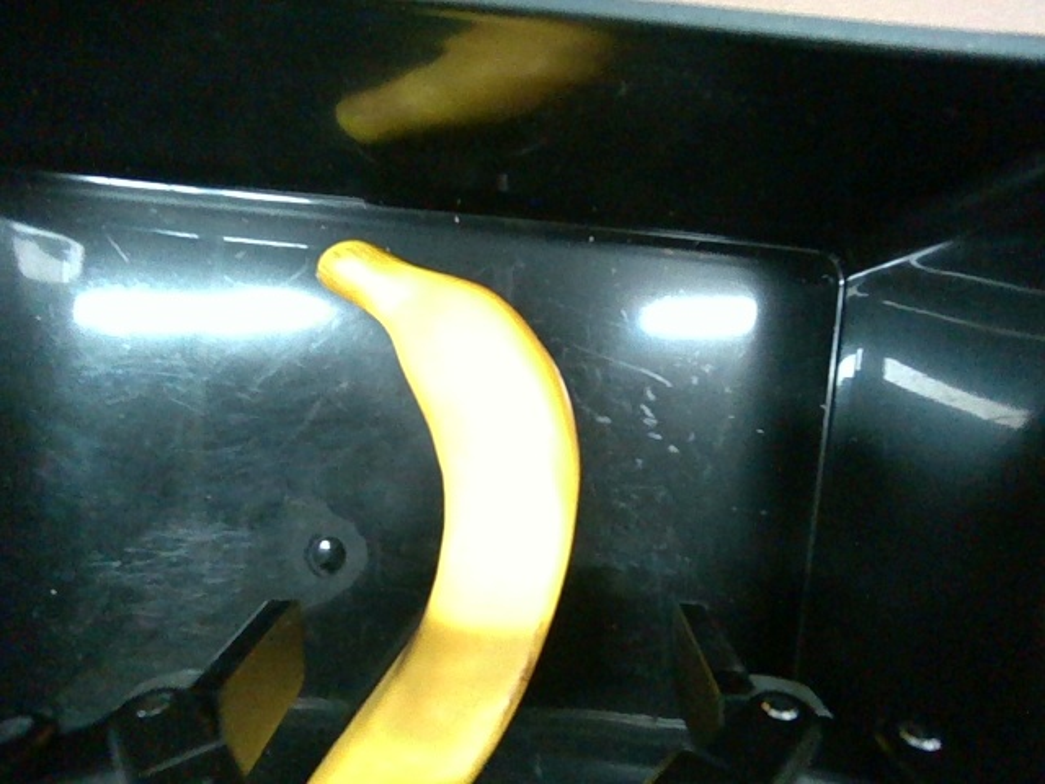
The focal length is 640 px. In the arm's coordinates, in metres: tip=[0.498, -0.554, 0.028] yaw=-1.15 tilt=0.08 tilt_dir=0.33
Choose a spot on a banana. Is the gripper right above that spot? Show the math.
Banana: at (484, 379)
Spot straight below the gripper: (488, 638)
Gap right in the image ≈ 0.003 m
Gap up in the image ≈ 0.067 m
Image right, in the arm's axes = (cos(yaw), sin(yaw)) = (cos(-1.15), sin(-1.15)) = (0.408, -0.913)
Image up, in the arm's axes = (-sin(yaw), cos(yaw)) = (0.913, 0.408)
Move = gap right × image right + gap up × image up = 0.003 × (0.408, -0.913) + 0.067 × (0.913, 0.408) = (0.062, 0.025) m
Goal = tip + move = (0.498, -0.554) + (0.062, 0.025) = (0.560, -0.529) m
Length of the move = √(0.062² + 0.025²) = 0.067 m
Lined up (within 0.02 m)? 0.067 ≥ 0.02, so no
